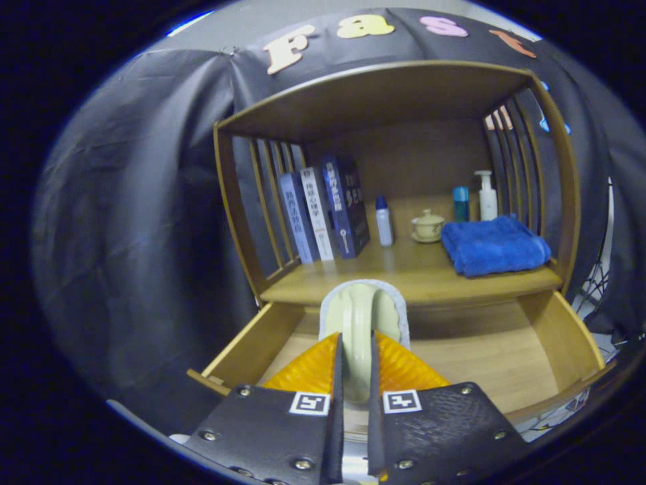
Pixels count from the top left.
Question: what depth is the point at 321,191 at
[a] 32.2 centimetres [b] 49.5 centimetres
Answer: b

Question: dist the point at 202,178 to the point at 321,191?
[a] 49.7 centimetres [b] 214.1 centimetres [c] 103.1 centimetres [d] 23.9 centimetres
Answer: a

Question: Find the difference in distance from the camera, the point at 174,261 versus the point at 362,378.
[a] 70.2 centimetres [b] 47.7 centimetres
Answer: b

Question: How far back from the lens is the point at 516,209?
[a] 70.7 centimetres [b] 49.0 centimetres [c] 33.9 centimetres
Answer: c

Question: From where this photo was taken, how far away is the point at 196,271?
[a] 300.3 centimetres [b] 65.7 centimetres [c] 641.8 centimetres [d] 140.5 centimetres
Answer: b

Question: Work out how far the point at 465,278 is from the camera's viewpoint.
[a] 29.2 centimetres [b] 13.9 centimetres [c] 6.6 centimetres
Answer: a

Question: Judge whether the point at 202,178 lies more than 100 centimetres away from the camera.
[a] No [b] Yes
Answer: a

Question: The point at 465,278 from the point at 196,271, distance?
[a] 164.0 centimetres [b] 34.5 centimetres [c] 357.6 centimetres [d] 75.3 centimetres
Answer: d

